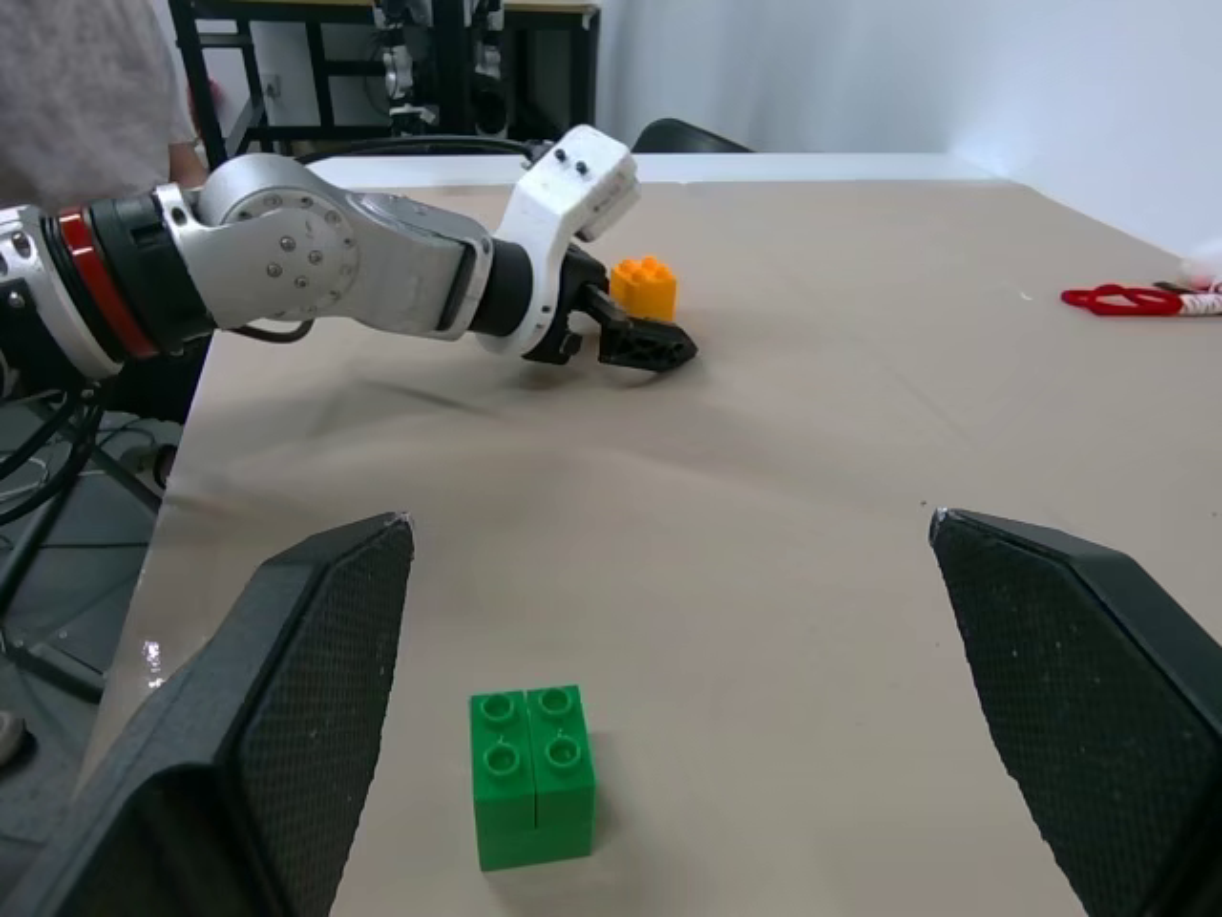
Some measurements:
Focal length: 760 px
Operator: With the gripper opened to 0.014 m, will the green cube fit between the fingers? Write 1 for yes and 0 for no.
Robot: 0
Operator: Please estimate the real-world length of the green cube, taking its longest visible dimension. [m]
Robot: 0.047
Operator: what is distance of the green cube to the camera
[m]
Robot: 0.188
